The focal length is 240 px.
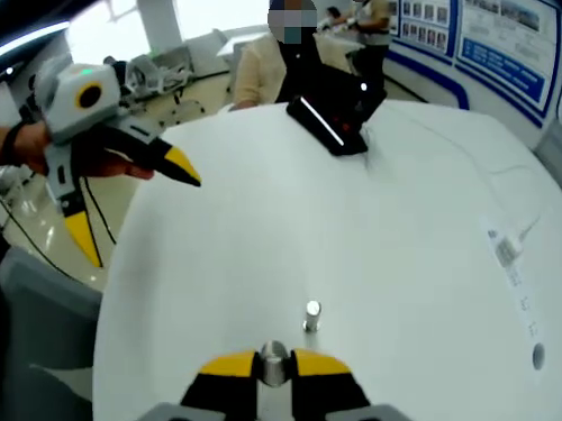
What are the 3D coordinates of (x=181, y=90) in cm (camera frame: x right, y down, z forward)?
(-112.5, -143.3, 232.0)

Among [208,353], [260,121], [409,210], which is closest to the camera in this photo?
[208,353]

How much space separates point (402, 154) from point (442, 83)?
2.59 meters

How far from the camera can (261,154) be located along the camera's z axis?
0.41 m

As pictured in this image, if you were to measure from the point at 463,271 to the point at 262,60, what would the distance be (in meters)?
0.91

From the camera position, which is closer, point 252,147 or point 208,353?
point 208,353

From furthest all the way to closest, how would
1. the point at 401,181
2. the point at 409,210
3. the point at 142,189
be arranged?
the point at 142,189
the point at 401,181
the point at 409,210

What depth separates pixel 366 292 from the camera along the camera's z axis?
229mm

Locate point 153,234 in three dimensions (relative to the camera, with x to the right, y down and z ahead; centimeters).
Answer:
(-18.7, 3.0, 30.9)

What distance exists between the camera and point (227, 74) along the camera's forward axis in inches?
145.18

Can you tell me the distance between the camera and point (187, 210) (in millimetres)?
335

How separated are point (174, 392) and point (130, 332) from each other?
0.302 ft

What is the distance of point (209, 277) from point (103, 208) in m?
1.98

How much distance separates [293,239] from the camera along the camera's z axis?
0.28 m

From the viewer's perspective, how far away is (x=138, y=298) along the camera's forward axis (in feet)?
0.79

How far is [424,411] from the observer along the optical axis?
131 mm

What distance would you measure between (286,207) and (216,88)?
352.2 centimetres

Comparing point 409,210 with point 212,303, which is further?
point 409,210

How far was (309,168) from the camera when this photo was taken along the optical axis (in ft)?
1.22

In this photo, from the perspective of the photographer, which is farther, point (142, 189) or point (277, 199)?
point (142, 189)

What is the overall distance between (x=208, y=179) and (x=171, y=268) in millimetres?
170

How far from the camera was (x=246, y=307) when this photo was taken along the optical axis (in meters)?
0.23

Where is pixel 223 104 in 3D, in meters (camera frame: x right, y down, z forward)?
(-0.670, -1.272, 2.556)
